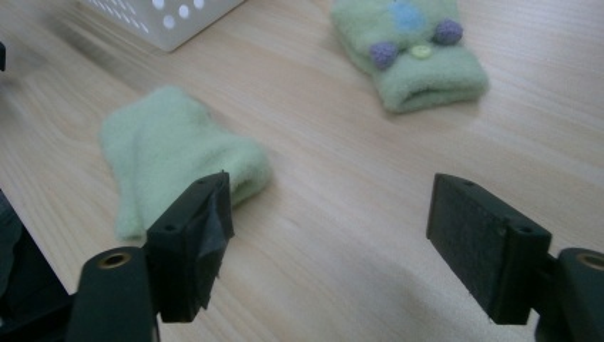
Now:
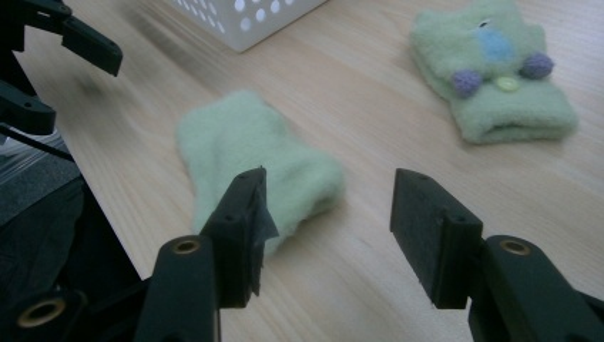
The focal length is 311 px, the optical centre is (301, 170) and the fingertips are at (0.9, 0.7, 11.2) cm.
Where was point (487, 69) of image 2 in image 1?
[401, 39]
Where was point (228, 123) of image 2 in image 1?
[147, 119]
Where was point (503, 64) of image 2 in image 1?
[415, 33]
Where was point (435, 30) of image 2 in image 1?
[351, 8]
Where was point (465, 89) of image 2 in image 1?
[381, 60]
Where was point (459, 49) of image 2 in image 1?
[374, 23]
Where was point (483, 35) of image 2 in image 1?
[395, 7]
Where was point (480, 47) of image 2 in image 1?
[393, 19]
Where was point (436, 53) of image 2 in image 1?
[355, 30]
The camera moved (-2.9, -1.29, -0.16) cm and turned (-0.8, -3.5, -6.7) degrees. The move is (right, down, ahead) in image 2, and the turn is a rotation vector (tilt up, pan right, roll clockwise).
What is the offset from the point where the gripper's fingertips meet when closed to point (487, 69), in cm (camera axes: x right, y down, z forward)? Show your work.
In image 1: (401, 39)
Lens distortion: small
Without the rotation = (401, 39) rotated by (0.8, 3.5, 6.7) degrees = (438, 45)
Parallax in x = 438 - 487 = -49 px
Pixels from centre = 438 - 301 = 137 px
Depth = (focal length * move right - pixels from centre * move ahead) / parallax = (311 * (-2.9) - 137 * (-0.16)) / (-49) = (-901.9 - (-21.92)) / (-49) = -879.98 / (-49) = 18.0 cm
Right of the camera ~ 10.9 cm
Down from the camera ~ -6.0 cm
Offset = (right, down, depth) - fingertips = (10.9, -6.0, 18.0) - (0.9, 0.7, 11.2) = (10.0, -6.7, 6.8) cm
Between the fingers? no
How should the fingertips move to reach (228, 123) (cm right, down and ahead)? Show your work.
In image 1: (147, 119)
Lens distortion: small
Without the rotation = (147, 119) rotated by (0.8, 3.5, 6.7) degrees = (177, 100)
Parallax in x = 177 - 228 = -51 px
Pixels from centre = 177 - 301 = -124 px
Depth = (focal length * move right - pixels from centre * move ahead) / parallax = (311 * (-2.9) - (-124) * (-0.16)) / (-51) = (-901.9 - 19.84) / (-51) = -921.74 / (-51) = 18.1 cm
Right of the camera = (x - centre x) * depth / focal length = (228 - 301) * 18.1 / 311 = -4.2 cm
Down from the camera = (y - centre y) * depth / focal length = (123 - 170) * 18.1 / 311 = -2.7 cm
Offset = (right, down, depth) - fingertips = (-4.2, -2.7, 18.1) - (0.9, 0.7, 11.2) = (-5.1, -3.4, 6.9) cm
Between the fingers? no
